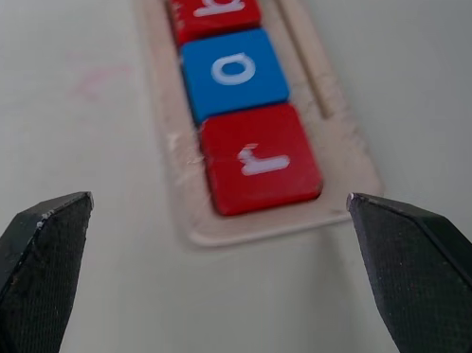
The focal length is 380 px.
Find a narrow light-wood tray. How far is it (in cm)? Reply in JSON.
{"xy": [348, 167], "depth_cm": 11.1}
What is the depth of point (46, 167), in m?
0.123
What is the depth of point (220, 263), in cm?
10.5
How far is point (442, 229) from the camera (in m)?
0.070
